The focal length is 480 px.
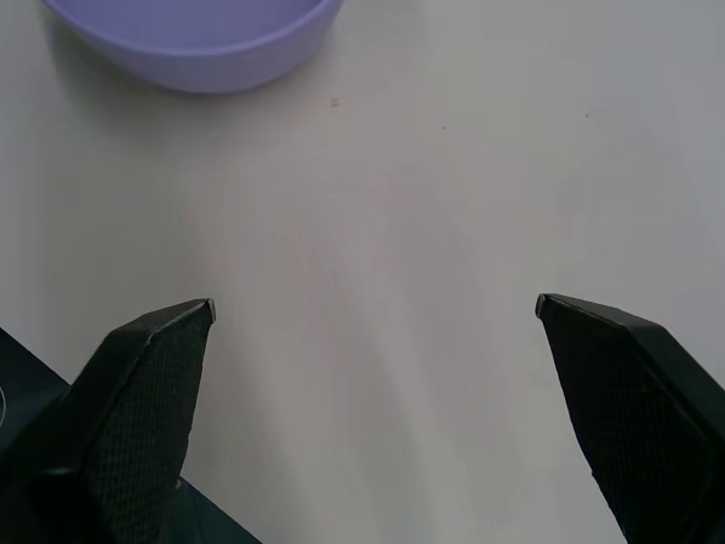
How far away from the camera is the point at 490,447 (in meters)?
0.20

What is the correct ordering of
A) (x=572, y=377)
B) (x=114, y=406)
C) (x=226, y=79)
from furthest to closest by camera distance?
1. (x=226, y=79)
2. (x=572, y=377)
3. (x=114, y=406)

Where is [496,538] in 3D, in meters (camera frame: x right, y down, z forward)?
(0.053, 0.105, 0.187)

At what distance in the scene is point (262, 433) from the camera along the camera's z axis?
0.633 feet

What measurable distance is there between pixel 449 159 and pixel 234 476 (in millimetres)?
173

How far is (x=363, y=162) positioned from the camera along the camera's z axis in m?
0.23

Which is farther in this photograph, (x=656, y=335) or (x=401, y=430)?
(x=401, y=430)

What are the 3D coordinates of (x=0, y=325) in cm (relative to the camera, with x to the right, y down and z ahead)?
(-14.6, 2.2, 19.0)

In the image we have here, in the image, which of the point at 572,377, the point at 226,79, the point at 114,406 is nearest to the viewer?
the point at 114,406

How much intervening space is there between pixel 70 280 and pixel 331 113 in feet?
0.46

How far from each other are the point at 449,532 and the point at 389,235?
4.97 inches

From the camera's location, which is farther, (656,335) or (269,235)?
(269,235)

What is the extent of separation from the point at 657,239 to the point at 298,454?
0.666 ft

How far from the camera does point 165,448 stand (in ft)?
0.25

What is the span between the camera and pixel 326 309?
0.686 feet

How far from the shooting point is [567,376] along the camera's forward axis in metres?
0.09

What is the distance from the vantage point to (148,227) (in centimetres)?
20.9

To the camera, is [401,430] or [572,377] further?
[401,430]

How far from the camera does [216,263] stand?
209 mm

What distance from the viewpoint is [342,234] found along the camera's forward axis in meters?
0.22

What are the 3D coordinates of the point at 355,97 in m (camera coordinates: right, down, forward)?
(-0.003, -0.087, 0.239)

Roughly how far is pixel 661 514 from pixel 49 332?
212 mm

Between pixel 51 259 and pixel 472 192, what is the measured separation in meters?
0.19
